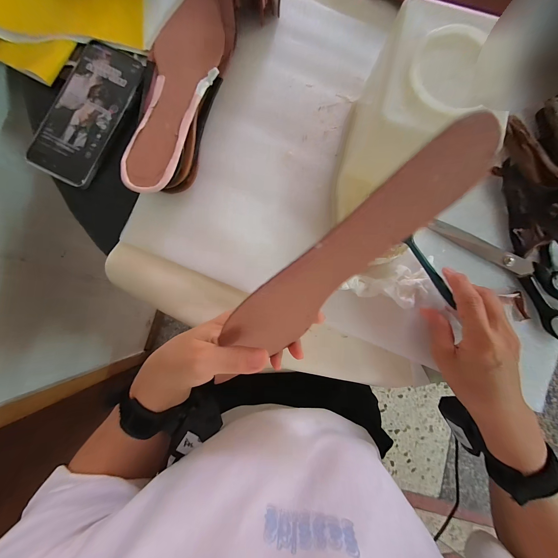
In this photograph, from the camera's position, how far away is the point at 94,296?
559 mm

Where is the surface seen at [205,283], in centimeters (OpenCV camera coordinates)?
(-8.3, 0.5, 26.7)

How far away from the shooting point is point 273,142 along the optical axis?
0.937 ft

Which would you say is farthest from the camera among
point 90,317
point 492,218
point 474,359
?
point 90,317

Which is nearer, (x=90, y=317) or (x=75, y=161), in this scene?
(x=75, y=161)

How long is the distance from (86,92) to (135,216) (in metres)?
0.159

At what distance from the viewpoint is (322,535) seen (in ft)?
0.498

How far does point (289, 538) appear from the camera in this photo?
0.151m

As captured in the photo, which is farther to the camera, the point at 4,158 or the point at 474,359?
the point at 4,158

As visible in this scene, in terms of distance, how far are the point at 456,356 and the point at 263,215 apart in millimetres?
242

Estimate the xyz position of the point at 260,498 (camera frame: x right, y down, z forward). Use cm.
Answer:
(-1.3, 15.5, 16.7)

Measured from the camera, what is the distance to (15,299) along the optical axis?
16.24 inches

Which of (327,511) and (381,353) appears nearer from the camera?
(327,511)

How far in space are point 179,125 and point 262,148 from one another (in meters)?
0.092

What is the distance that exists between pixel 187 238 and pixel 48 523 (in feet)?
0.834

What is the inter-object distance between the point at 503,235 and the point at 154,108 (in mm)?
424

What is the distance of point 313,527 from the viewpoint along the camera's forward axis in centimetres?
15.7

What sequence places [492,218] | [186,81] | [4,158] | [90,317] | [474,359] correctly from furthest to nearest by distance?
[90,317] → [4,158] → [492,218] → [186,81] → [474,359]

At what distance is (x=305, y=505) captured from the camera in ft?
0.553

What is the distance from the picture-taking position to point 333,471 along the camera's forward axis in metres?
0.194

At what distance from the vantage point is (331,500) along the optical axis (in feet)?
0.568

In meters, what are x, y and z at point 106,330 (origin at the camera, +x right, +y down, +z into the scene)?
(-0.449, 0.135, 0.618)

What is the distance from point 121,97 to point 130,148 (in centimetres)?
8.9
